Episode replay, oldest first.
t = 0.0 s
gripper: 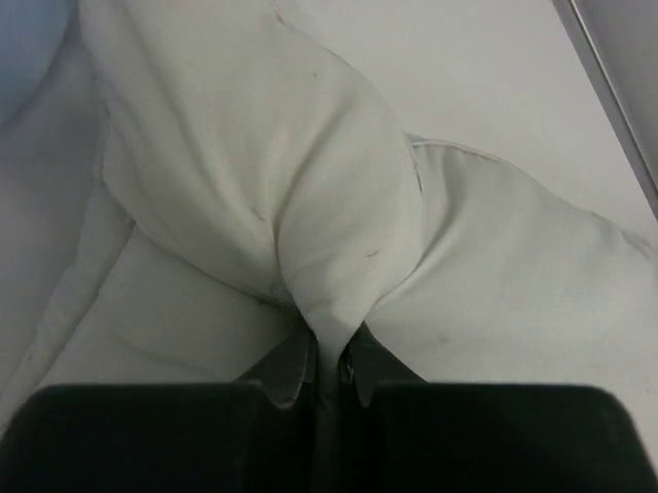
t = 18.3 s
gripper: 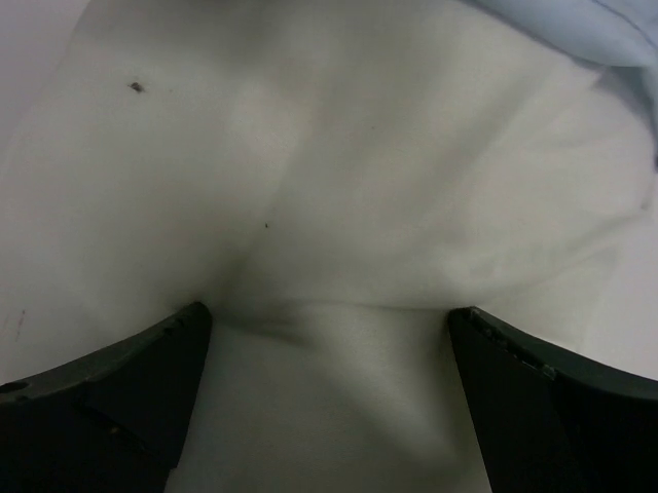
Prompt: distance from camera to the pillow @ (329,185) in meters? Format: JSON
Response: {"value_m": 0.140}

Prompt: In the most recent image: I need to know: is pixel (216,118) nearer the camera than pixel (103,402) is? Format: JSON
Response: {"value": false}

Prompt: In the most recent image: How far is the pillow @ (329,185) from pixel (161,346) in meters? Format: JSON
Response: {"value_m": 0.073}

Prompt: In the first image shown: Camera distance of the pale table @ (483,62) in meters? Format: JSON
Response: {"value_m": 0.307}

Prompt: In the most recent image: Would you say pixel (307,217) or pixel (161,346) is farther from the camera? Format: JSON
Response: {"value": "pixel (307,217)"}

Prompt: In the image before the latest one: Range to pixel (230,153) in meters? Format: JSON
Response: {"value_m": 0.140}

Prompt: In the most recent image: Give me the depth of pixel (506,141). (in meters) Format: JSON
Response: {"value_m": 0.142}

